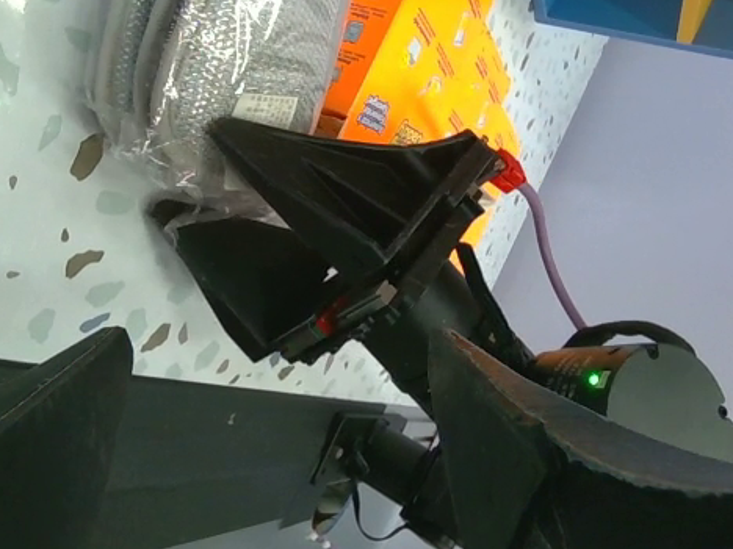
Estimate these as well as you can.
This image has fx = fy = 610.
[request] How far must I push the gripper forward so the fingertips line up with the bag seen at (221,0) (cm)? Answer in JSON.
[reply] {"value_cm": 11.2}
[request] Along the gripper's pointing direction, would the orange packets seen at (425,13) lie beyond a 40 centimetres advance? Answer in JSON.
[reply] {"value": false}
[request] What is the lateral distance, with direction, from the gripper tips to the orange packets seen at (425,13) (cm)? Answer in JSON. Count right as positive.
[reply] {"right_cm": 7.3}
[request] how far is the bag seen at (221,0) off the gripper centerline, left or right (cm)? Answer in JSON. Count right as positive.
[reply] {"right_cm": -2.0}
